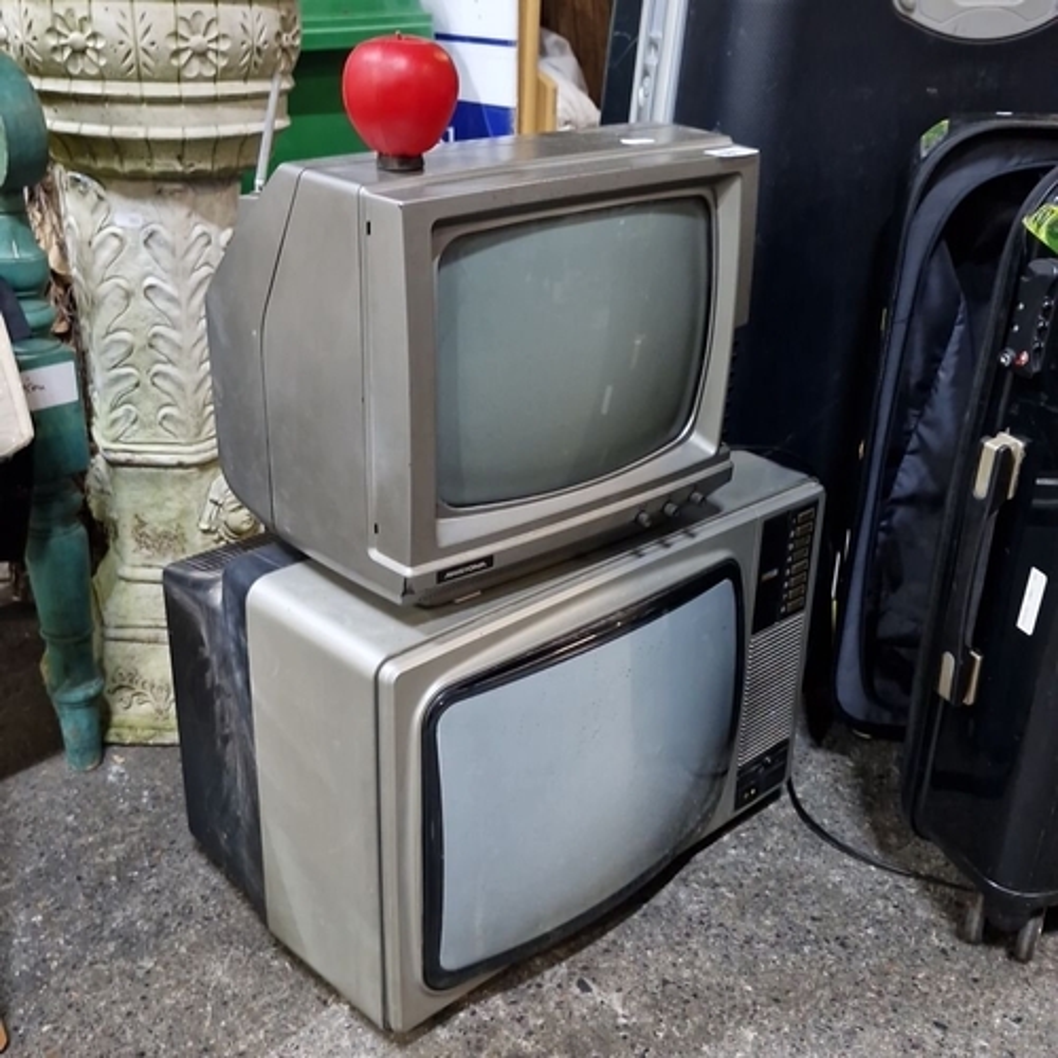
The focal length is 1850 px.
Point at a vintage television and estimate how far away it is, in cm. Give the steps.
Position in the image: (483, 739)
Edges: (191, 828), (800, 631)
Size in the image = sqrt((800 - 191)^2 + (828 - 631)^2) = 640 px
True size ≈ 48.0 cm
Distance from the camera = focal length * true size / size in the image = 1850 * 48.0 / 640 = 138.8 cm
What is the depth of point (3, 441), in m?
1.417
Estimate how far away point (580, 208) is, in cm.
125.9
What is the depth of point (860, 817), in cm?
166.7
